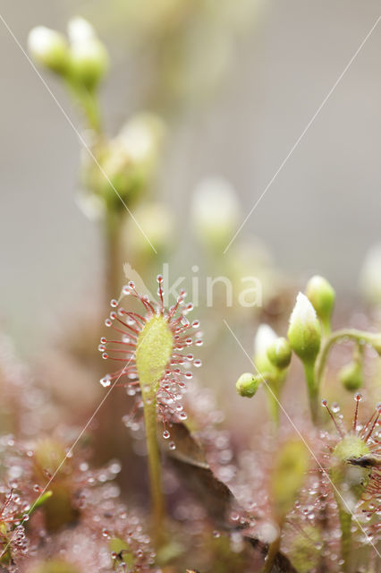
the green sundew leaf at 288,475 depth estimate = 8.0 centimetres
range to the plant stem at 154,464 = 8.3 centimetres
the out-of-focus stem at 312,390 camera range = 8.4 centimetres
